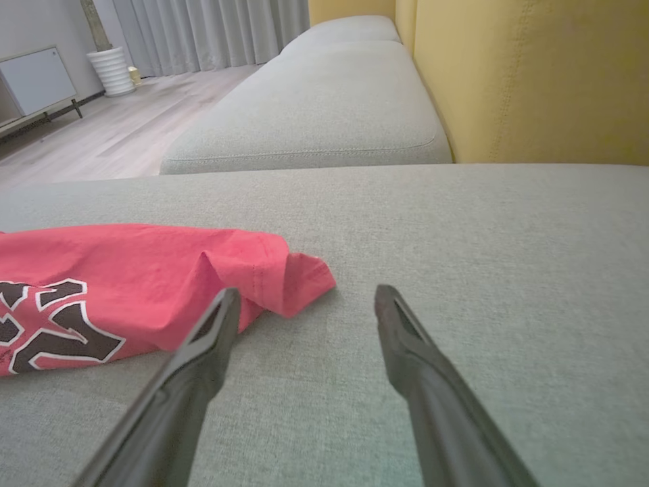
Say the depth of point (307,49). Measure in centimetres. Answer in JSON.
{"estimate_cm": 132.6}

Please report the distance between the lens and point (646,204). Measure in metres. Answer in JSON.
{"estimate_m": 0.310}

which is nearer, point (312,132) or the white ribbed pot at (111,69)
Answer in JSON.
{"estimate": "point (312,132)"}

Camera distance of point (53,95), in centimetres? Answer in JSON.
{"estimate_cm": 224.0}

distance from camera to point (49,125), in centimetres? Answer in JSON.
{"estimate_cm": 247.7}

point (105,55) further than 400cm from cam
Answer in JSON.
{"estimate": false}

